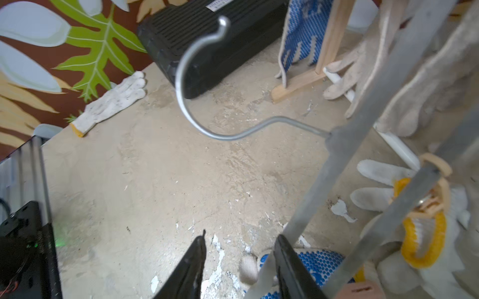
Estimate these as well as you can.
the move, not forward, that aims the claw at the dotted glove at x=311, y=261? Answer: right 8cm, down 10cm
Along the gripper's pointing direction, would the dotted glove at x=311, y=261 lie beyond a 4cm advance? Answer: yes
